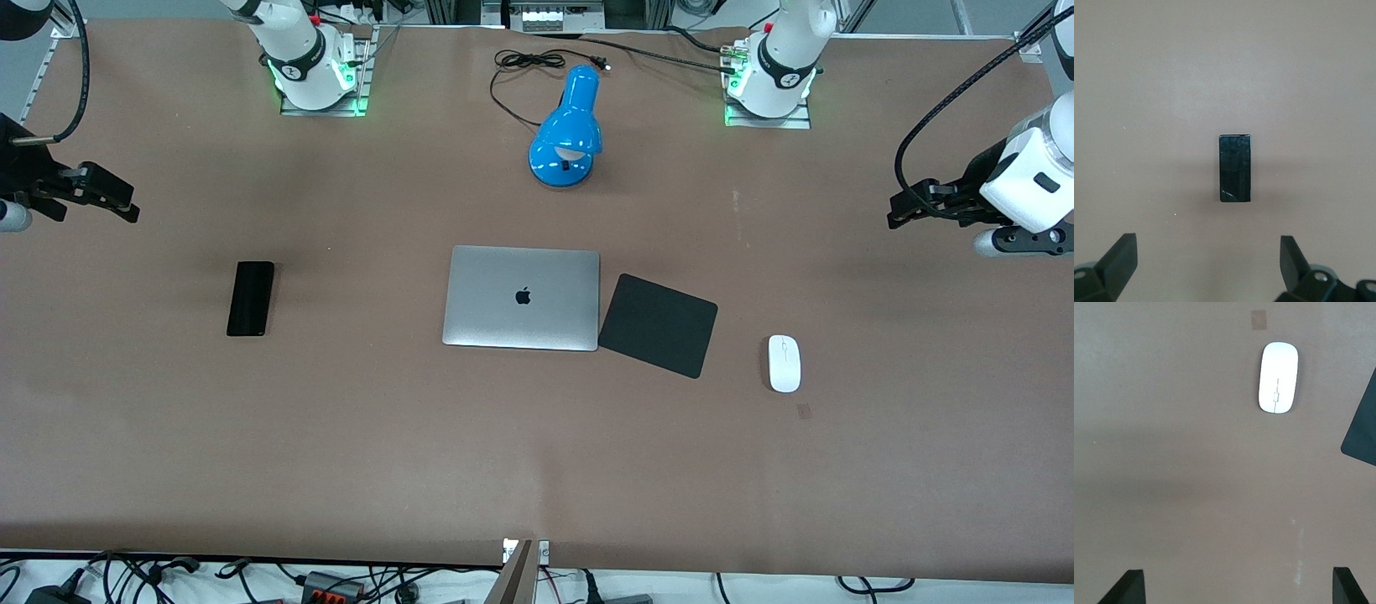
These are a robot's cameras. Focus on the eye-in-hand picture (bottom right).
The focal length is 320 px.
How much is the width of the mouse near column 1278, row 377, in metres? 0.059 m
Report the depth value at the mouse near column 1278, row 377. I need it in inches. 20.0 in
